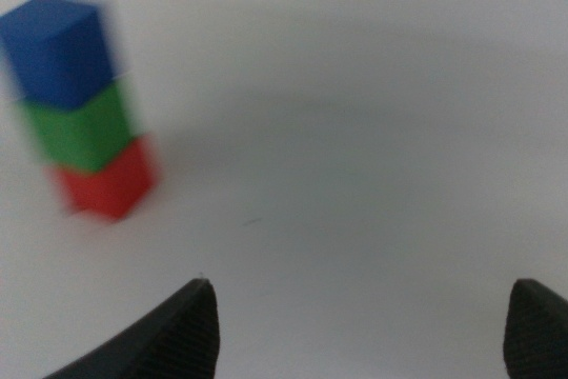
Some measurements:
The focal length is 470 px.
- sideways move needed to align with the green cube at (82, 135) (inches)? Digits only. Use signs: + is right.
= -6.9
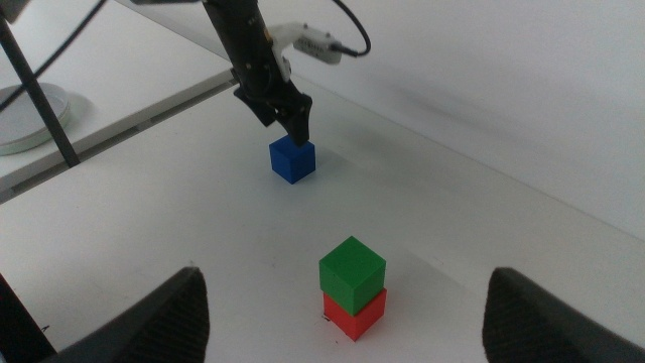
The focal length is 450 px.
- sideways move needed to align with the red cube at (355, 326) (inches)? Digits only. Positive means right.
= +1.2
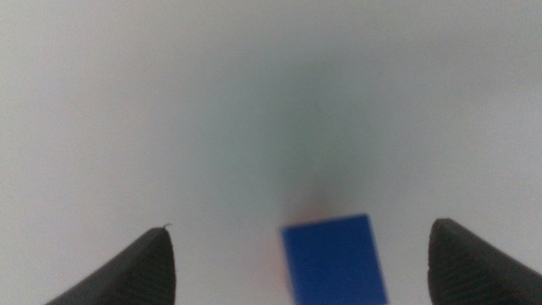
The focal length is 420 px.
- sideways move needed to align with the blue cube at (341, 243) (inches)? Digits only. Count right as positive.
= +1.0
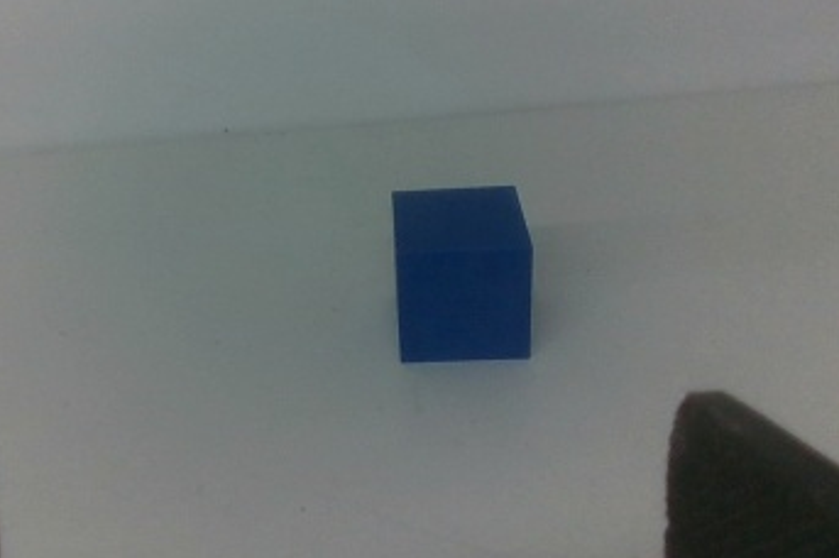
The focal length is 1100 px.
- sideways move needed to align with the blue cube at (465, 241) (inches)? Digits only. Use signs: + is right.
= +2.3
